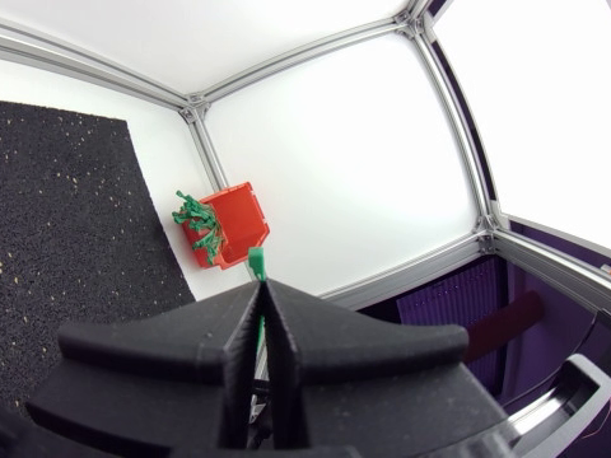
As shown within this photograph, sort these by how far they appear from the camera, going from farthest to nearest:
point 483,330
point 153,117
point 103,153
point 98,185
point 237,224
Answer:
point 483,330 > point 237,224 > point 153,117 > point 103,153 > point 98,185

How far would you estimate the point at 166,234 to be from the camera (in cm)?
46.6

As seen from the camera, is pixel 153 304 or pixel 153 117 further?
pixel 153 117

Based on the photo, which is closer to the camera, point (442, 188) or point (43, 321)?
point (43, 321)

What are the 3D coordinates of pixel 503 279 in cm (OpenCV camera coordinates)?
(207.2, 54.9, 245.5)

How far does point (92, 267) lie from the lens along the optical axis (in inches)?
10.88

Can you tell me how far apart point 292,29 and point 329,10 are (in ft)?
0.360

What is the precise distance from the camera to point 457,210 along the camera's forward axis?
830 millimetres

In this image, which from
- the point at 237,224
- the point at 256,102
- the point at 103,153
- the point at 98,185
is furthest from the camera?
the point at 256,102

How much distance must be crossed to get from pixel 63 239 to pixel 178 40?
452mm

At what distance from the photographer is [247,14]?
46.7 cm

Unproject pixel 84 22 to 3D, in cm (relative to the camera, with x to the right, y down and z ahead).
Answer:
(-32.2, -31.3, 25.2)

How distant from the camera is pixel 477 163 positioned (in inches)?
30.16

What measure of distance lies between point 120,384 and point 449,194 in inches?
36.64

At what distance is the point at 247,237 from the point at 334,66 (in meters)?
0.551

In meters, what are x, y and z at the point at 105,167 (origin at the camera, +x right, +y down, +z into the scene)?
(-0.297, -0.089, 0.348)

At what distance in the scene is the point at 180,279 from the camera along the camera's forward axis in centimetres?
46.7

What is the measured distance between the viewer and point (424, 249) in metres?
0.861

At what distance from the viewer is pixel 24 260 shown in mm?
180

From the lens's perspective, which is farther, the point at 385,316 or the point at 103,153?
the point at 385,316

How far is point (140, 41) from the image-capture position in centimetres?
38.8

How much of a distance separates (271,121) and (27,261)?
2.384 ft

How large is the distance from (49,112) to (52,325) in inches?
10.75
